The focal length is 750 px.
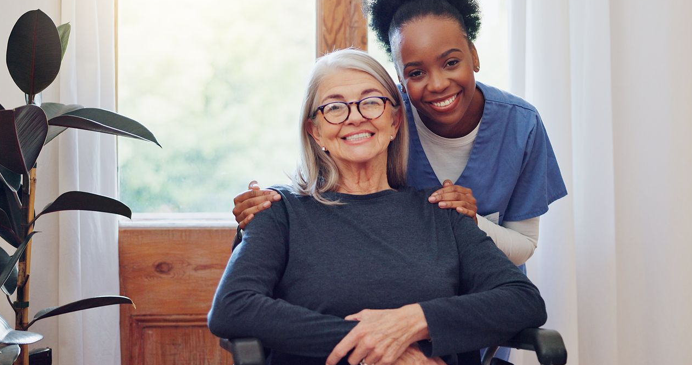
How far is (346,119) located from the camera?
165cm

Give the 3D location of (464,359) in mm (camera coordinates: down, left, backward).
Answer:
(377, -252, -1588)

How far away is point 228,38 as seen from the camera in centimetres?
242

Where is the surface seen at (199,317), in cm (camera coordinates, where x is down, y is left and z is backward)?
(41, 44, -234)

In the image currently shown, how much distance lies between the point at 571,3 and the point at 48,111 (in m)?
1.51

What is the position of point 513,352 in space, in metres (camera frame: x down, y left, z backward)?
(0.50, -0.50, -2.20)

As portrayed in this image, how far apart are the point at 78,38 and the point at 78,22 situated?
5 cm

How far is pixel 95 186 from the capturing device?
2.21m

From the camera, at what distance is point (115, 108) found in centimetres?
230

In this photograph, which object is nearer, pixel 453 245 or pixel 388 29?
pixel 453 245

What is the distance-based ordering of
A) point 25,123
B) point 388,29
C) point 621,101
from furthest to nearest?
point 621,101 → point 388,29 → point 25,123

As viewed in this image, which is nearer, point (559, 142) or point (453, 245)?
point (453, 245)

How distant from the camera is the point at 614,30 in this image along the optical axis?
2.32 meters

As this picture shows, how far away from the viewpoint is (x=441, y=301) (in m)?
1.43

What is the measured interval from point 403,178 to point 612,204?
2.71 feet

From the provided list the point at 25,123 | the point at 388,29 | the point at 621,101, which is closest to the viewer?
the point at 25,123

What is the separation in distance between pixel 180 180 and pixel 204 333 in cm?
48

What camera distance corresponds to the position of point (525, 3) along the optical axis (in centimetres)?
228

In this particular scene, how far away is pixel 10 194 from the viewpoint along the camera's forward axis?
1782 mm

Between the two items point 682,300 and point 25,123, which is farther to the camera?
point 682,300

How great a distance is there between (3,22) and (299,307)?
4.44 feet

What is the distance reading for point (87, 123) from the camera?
170cm

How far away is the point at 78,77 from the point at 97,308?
66 centimetres
